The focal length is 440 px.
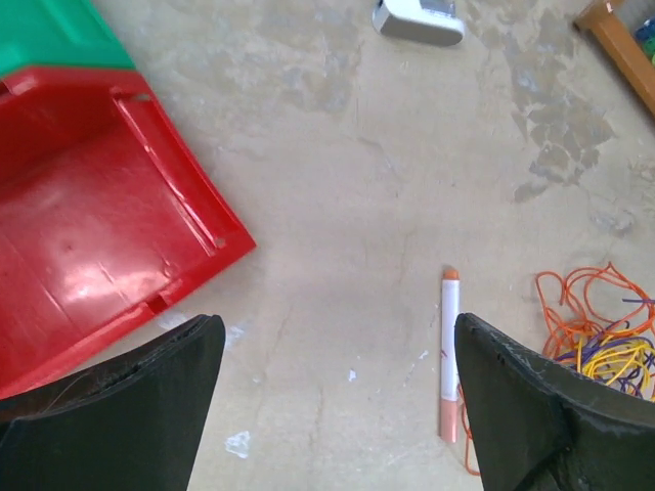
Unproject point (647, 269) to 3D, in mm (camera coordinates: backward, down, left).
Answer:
(-357, 21, -276)

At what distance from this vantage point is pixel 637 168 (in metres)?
0.36

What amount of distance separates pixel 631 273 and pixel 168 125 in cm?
37.4

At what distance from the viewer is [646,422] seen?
5.7 cm

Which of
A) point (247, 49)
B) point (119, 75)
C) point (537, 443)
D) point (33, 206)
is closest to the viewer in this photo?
point (537, 443)

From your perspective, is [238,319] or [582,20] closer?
[238,319]

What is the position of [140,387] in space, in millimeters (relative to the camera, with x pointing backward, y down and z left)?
(-95, 30, 39)

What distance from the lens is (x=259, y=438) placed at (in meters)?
0.29

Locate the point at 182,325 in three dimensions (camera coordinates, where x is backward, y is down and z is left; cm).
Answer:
(-12.7, 2.3, 4.1)

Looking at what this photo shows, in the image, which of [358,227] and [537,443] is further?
[358,227]

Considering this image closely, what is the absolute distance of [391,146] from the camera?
1.034 ft

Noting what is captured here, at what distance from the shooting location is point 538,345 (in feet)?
1.09

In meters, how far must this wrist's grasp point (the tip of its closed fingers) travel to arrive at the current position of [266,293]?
0.15

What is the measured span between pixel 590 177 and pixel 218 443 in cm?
34.7

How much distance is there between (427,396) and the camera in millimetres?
313

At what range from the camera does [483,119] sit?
0.33 m

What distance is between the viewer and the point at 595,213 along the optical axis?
0.35 meters

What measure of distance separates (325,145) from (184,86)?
0.10 meters

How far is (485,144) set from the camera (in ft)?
1.08

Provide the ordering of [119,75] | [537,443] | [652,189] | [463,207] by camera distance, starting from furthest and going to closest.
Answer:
[652,189] → [463,207] → [119,75] → [537,443]

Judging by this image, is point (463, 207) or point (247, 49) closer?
point (247, 49)

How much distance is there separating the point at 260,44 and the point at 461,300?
228 millimetres

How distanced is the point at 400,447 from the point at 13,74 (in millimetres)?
307

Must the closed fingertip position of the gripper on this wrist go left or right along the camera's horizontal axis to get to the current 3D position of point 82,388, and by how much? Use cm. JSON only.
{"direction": "left", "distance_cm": 4.9}

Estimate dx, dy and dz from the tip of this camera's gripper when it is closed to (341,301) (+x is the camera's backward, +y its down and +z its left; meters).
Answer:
(-0.155, 0.012, -0.007)

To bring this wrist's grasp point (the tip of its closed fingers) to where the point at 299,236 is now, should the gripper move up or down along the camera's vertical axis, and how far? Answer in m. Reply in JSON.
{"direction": "up", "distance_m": 0.032}

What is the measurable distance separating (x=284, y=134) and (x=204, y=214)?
0.09 m
